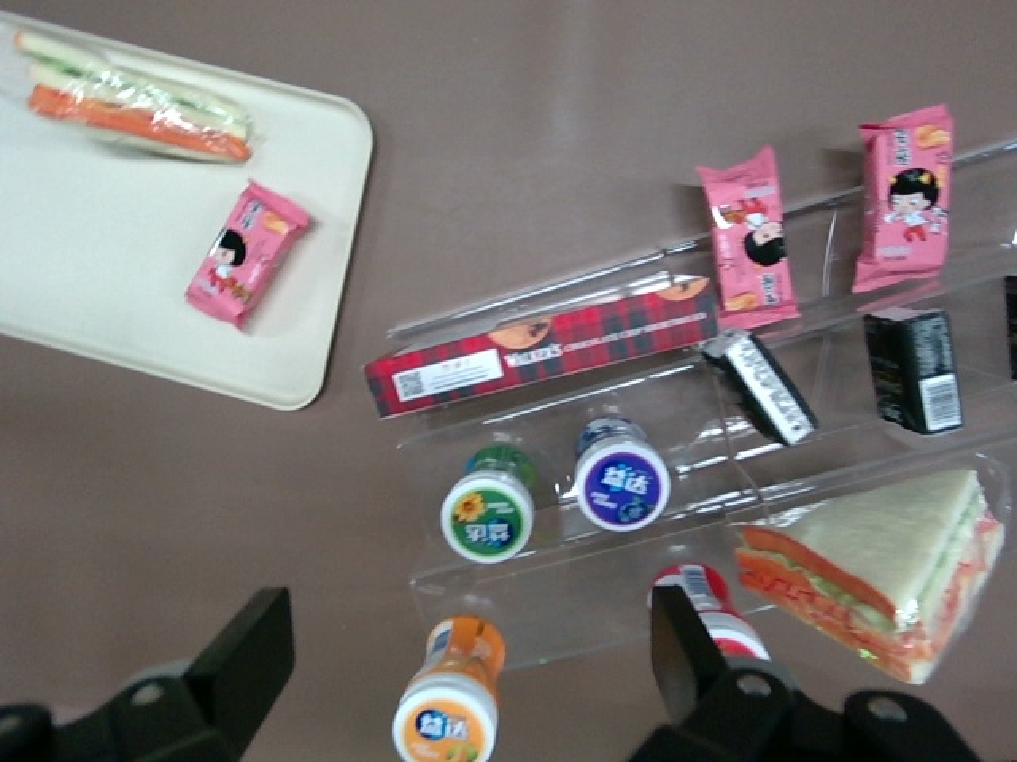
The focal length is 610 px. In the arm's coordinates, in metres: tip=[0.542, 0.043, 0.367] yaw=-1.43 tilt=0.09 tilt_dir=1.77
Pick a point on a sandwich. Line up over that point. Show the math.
Sandwich: pixel (884, 567)
Going straight down, the gripper lands at: (546, 389)
Gap right in the image: about 0.170 m
Gap up in the image: about -0.054 m
Image right, in the arm's axes = (cos(yaw), sin(yaw)) = (cos(-1.43), sin(-1.43)) = (0.140, -0.990)
Image up, in the arm's axes = (-sin(yaw), cos(yaw)) = (0.990, 0.140)
Move = gap right * image right + gap up * image up = 0.170 * (0.140, -0.990) + (-0.054) * (0.990, 0.140) = (-0.030, -0.176) m
New position = tip + move = (0.542, 0.043) + (-0.030, -0.176) = (0.512, -0.133) m
Length of the move = sqrt((-0.030)^2 + (-0.176)^2) = 0.179 m
Lined up before moving (within 0.02 m)? 0.179 >= 0.02, so no
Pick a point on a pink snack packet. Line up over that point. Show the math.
Pink snack packet: pixel (909, 150)
Going straight down, the gripper lands at: (546, 389)
Gap right in the image: about 0.251 m
Gap up in the image: about 0.170 m
Image right, in the arm's axes = (cos(yaw), sin(yaw)) = (cos(-1.43), sin(-1.43)) = (0.140, -0.990)
Image up, in the arm's axes = (-sin(yaw), cos(yaw)) = (0.990, 0.140)
Move = gap right * image right + gap up * image up = 0.251 * (0.140, -0.990) + 0.170 * (0.990, 0.140) = (0.203, -0.225) m
New position = tip + move = (0.542, 0.043) + (0.203, -0.225) = (0.745, -0.182) m
Length of the move = sqrt(0.203^2 + (-0.225)^2) = 0.303 m
Lined up before moving (within 0.02 m)? 0.303 >= 0.02, so no
